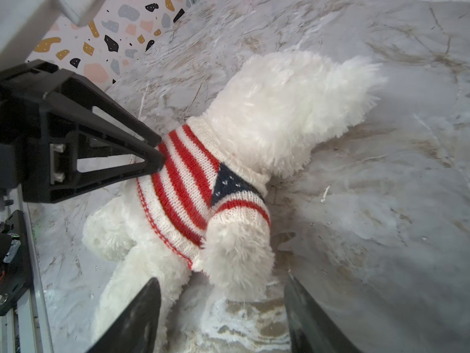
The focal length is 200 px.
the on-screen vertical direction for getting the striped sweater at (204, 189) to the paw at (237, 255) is down
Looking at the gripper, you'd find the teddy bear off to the left in this shot.
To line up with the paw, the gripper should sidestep right.
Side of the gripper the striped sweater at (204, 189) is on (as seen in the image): left
